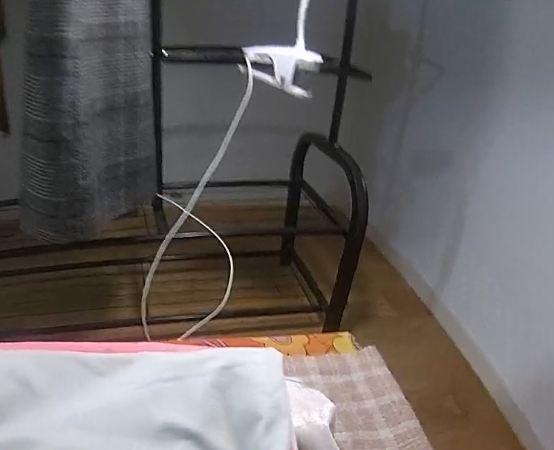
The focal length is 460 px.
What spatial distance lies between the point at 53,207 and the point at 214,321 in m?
0.519

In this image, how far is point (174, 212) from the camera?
0.987 metres

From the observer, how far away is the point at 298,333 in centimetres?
99.2

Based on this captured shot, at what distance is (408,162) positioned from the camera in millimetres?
1328

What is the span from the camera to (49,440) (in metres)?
0.225

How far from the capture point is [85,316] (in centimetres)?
92.5

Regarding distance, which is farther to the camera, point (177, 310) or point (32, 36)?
point (177, 310)

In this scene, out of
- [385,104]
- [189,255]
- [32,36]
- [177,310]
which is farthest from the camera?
[385,104]

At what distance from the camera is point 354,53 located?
4.750 ft

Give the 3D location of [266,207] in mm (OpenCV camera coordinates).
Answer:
(-31, -52, 1376)

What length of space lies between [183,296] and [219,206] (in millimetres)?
360

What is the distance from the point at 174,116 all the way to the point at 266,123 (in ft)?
0.974

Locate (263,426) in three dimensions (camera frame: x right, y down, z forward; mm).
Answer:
(-6, 119, 254)

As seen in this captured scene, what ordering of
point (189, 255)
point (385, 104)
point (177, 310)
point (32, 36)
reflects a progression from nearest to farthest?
point (32, 36), point (177, 310), point (189, 255), point (385, 104)

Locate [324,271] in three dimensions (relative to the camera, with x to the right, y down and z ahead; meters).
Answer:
(0.131, 0.123, 1.249)

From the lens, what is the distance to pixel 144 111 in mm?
669

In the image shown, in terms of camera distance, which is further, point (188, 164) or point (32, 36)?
point (188, 164)

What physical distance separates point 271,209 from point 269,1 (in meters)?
0.637

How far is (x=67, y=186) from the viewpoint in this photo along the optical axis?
54.5 cm

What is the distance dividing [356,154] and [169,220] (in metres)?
0.841

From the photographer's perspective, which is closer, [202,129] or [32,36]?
[32,36]

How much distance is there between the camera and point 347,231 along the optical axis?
2.896 feet

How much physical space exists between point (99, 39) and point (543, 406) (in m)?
1.007
